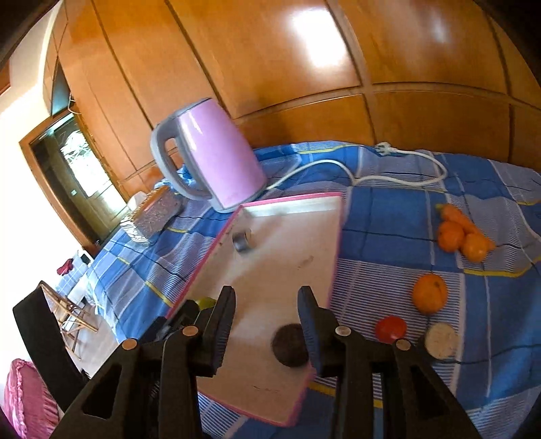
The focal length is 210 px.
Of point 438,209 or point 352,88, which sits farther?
point 352,88

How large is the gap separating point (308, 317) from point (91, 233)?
424.9 centimetres

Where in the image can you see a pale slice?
(441, 339)

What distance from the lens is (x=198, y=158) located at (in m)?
0.36

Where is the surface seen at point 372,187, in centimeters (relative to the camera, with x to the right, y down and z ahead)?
(17.4, -7.9, 30.0)

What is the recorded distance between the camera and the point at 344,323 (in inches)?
7.16

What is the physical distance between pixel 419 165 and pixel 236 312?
0.40m

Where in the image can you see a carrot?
(464,223)

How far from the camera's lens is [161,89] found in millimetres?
519

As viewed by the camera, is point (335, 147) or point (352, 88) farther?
point (335, 147)

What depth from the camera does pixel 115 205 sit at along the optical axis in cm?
323.7

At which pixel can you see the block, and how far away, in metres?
(242,239), 0.321 metres

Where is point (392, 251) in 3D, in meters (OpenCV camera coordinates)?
(0.156, 0.019, 0.222)

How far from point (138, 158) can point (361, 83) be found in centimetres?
102.6

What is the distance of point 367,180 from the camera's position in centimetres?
31.7

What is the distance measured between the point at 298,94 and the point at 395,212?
0.35 meters

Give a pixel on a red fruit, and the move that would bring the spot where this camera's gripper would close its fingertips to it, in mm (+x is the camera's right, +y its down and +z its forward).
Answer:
(391, 329), offset (105, 44, 11)

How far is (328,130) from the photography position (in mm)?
437

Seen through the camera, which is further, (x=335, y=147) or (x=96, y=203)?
(x=96, y=203)

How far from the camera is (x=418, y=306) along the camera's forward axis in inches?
5.89

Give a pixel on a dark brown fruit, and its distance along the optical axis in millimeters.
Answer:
(287, 344), 163 millimeters

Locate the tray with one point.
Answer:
[335,236]

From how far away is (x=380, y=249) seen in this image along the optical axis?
9.09 inches
